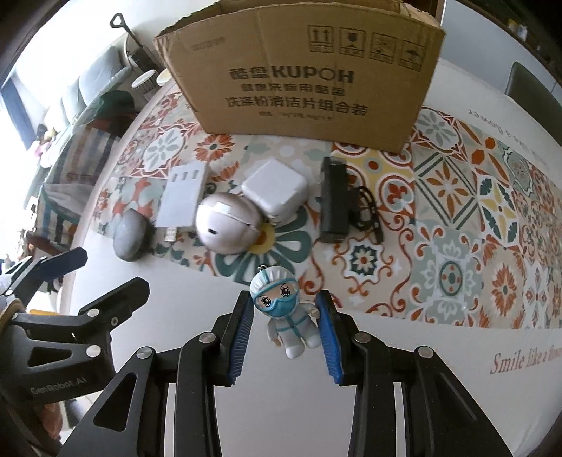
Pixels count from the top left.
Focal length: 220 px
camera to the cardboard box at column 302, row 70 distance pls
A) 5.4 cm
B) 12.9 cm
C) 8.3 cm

B

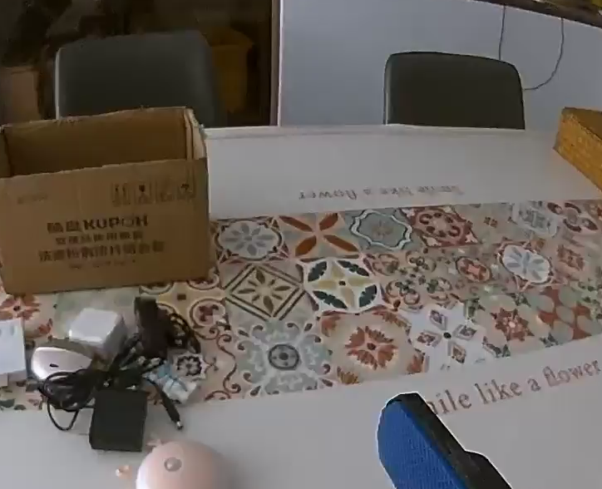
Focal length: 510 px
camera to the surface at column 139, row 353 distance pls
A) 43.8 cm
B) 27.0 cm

A

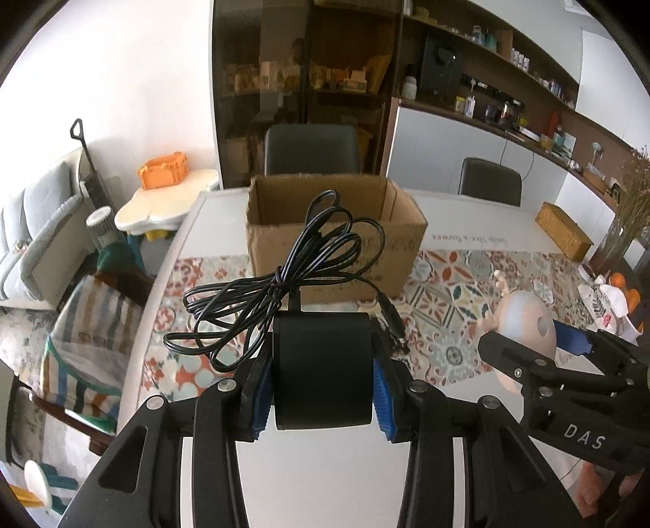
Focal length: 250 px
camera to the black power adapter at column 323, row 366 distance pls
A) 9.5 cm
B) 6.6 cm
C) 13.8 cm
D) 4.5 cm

A

